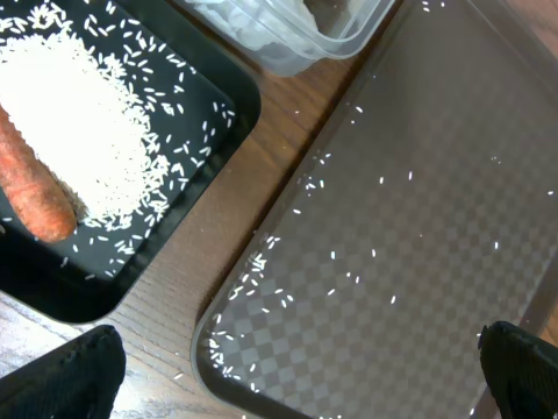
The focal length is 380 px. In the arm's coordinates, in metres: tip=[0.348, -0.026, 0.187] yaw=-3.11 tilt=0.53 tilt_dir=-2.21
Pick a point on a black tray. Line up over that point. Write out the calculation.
Black tray: pixel (77, 303)
Going straight down, the gripper lands at: (206, 242)
Gap right in the image: about -0.083 m
Gap up in the image: about -0.034 m
Image right, in the arm's axes = (cos(yaw), sin(yaw)) = (cos(-3.11), sin(-3.11)) = (-1.000, -0.032)
Image up, in the arm's axes = (-sin(yaw), cos(yaw)) = (0.032, -1.000)
Move = gap right * image right + gap up * image up = -0.083 * (-1.000, -0.032) + (-0.034) * (0.032, -1.000) = (0.082, 0.037) m
Goal = tip + move = (0.348, -0.026) + (0.082, 0.037) = (0.430, 0.011) m
Distance to move = sqrt(0.082^2 + 0.037^2) = 0.090 m
Lined up already (within 0.02 m)? 0.090 >= 0.02, so no
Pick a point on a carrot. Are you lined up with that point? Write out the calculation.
Carrot: pixel (5, 140)
Going straight down, the gripper lands at: (206, 242)
Gap right in the image: about -0.117 m
Gap up in the image: about 0.067 m
Image right, in the arm's axes = (cos(yaw), sin(yaw)) = (cos(-3.11), sin(-3.11)) = (-1.000, -0.032)
Image up, in the arm's axes = (-sin(yaw), cos(yaw)) = (0.032, -1.000)
Move = gap right * image right + gap up * image up = -0.117 * (-1.000, -0.032) + 0.067 * (0.032, -1.000) = (0.119, -0.063) m
Goal = tip + move = (0.348, -0.026) + (0.119, -0.063) = (0.467, -0.089) m
Distance to move = sqrt(0.119^2 + (-0.063)^2) = 0.135 m
Lined up (within 0.02 m)? 0.135 >= 0.02, so no
